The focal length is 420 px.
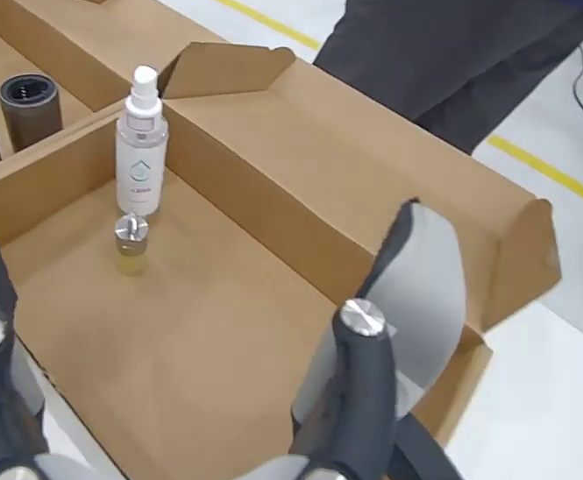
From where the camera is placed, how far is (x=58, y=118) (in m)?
0.340

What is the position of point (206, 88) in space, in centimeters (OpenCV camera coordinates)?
(-8.7, -15.6, 41.2)

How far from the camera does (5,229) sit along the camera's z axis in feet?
0.971

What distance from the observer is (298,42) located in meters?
1.994

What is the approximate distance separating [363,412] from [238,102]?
0.413 metres

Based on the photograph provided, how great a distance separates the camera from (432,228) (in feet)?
0.348

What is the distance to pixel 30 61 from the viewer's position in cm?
43.5

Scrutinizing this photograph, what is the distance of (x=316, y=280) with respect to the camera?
37.0cm

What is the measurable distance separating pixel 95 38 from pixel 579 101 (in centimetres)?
241.0

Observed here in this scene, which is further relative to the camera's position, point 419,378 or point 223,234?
point 223,234

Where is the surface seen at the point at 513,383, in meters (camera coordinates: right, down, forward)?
(0.177, 0.116, 0.386)

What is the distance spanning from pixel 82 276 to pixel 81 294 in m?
0.017

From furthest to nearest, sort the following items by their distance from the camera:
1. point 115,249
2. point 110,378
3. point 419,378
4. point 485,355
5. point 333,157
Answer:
point 333,157 → point 115,249 → point 485,355 → point 110,378 → point 419,378

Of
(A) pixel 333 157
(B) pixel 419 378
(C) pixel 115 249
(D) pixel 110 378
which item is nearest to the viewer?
(B) pixel 419 378

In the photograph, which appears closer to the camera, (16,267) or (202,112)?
(16,267)

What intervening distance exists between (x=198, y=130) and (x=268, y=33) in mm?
1832

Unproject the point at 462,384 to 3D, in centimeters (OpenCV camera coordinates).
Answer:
(10.2, 8.9, 28.7)

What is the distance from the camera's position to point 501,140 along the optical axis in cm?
180.7

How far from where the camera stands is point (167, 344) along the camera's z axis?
30.6 cm

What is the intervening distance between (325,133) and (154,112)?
0.256m

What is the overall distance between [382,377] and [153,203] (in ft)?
1.006

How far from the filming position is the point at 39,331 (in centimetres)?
27.7

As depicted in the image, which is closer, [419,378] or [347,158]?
[419,378]
